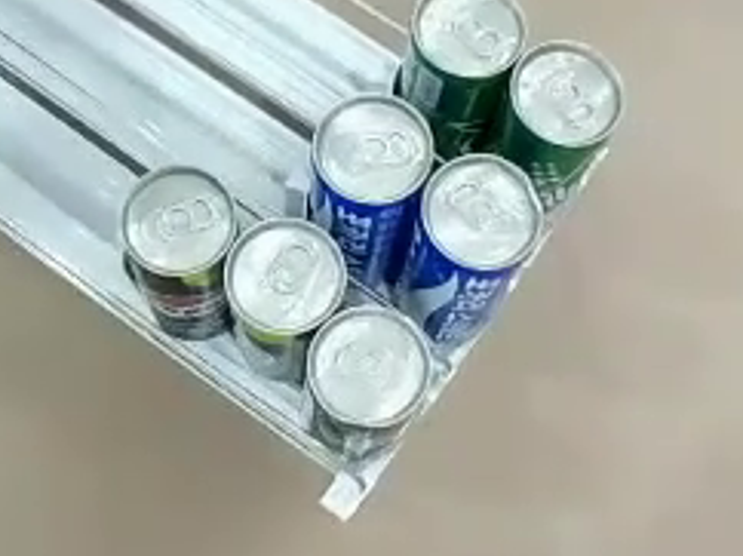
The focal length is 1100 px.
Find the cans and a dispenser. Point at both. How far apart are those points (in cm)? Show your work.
Cans: pixel (379, 216), depth ≈ 46.8 cm
Dispenser: pixel (81, 38), depth ≈ 63.2 cm
Offset across the image ≈ 19.3 cm
Depth offset = 63.2 - 46.8 = 16.4 cm
Straight-line distance = sqrt(offset across the image^2 + depth offset^2) = sqrt(19.3^2 + 16.4^2) = 25.3 cm
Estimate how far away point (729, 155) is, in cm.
61.2
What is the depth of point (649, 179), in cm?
60.8
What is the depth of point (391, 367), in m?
0.453
